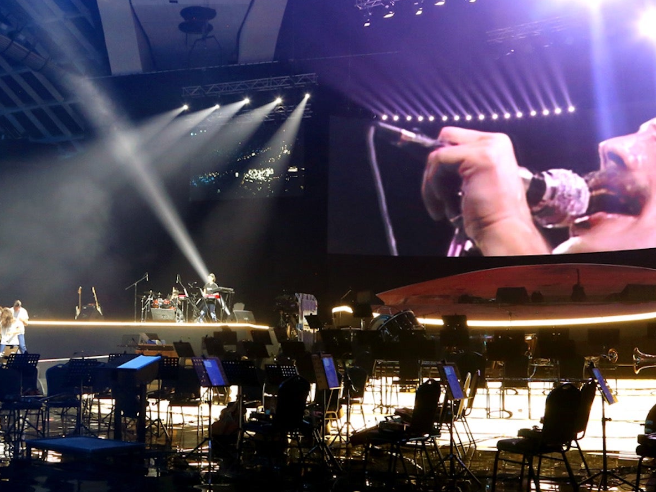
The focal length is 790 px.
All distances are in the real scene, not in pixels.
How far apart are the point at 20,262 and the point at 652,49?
16.2 meters

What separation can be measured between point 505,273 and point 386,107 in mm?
4401

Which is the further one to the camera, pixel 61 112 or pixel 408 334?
pixel 61 112

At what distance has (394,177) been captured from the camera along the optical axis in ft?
56.5

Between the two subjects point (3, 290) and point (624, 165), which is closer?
point (624, 165)

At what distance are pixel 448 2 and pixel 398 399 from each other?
26.6 ft

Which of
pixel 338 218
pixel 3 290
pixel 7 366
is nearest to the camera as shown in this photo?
pixel 7 366

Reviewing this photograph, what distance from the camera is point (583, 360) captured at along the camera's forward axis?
30.0ft

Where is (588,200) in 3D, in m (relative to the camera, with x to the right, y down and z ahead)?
(4.97, -0.88, 15.81)

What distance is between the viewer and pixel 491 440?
8.61 metres

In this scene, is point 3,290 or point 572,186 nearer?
point 572,186

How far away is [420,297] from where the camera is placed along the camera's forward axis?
17.5 meters

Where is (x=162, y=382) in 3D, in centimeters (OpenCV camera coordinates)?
(-193, 158, 902)

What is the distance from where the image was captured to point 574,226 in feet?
52.0

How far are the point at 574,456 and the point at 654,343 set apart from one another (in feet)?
16.7

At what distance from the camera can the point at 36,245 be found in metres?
21.2

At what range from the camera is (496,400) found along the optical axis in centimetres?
1238

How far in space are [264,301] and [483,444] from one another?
37.2ft

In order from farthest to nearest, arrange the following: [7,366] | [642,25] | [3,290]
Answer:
[3,290] → [642,25] → [7,366]

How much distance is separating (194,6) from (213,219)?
5245mm

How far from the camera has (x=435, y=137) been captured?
17.0m

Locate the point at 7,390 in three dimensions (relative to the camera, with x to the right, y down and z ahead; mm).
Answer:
(-3353, 1514, 7949)

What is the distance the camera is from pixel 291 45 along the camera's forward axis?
1818 centimetres
